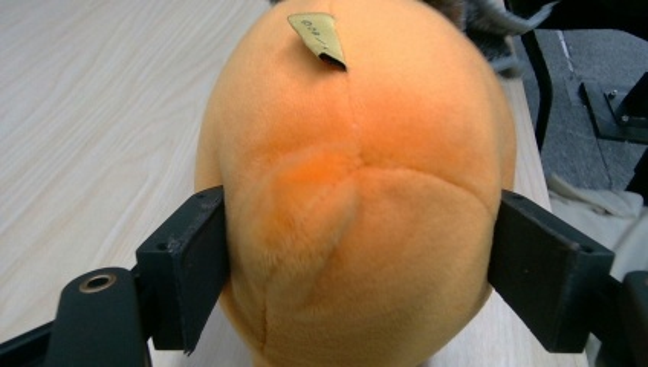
**Question:** Measure the straight-line distance from pixel <205, 17> to the orange plush located at <359, 176>.
[A] 130 inches [B] 13 inches [C] 60 inches [D] 28 inches
**Answer:** B

**Question:** which one closer to camera, the orange plush located at <359, 176> or pixel <205, 17>?
[A] pixel <205, 17> [B] the orange plush located at <359, 176>
**Answer:** B

**Question:** Estimate the distance between the camera and the small yellow tag located at <317, 35>.
[A] 1 inch [B] 3 inches
**Answer:** B

**Question:** How far does the camera sit from pixel <535, 198>?
[A] 1 inch [B] 4 inches [C] 2 inches [D] 7 inches
**Answer:** D

**Question:** Of pixel <200, 300> and pixel <60, 129>, which one is farther from the camera?
[A] pixel <200, 300> [B] pixel <60, 129>
**Answer:** B

